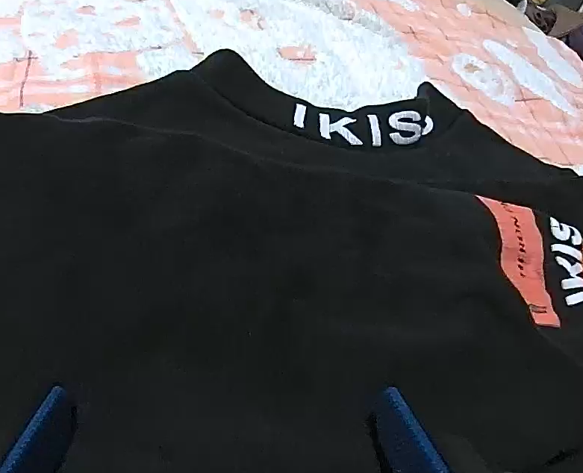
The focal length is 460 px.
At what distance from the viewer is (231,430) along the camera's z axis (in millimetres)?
107

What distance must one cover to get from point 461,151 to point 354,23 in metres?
0.166

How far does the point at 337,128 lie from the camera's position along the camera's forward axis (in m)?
0.222

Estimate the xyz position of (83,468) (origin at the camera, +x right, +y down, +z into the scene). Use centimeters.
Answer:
(-4.7, 5.4, 9.0)

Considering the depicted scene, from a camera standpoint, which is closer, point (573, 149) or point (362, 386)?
point (362, 386)

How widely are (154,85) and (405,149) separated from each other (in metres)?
0.128

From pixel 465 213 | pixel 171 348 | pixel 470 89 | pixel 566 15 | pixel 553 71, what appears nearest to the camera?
pixel 171 348

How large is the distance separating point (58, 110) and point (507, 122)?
12.43 inches

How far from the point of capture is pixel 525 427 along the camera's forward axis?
0.441 ft

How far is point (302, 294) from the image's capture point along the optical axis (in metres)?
0.143

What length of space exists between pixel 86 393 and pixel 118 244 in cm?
4.5

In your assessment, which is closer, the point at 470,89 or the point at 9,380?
the point at 9,380

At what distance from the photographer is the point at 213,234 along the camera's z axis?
0.141m

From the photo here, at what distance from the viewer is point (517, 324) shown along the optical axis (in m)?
0.163

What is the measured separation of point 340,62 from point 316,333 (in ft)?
0.721

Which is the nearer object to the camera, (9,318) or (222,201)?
(9,318)

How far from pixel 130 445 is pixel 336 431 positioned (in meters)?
0.054

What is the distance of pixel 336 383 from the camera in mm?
126

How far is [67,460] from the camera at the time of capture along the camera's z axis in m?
0.090

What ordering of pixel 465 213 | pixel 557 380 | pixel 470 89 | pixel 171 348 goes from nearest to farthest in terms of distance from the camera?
pixel 171 348 → pixel 557 380 → pixel 465 213 → pixel 470 89

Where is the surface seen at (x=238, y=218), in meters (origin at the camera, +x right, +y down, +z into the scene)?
(-0.017, -0.006, 0.150)

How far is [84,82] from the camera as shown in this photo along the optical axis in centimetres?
21.2

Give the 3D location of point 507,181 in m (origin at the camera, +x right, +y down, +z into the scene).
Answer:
(0.125, -0.033, 0.243)
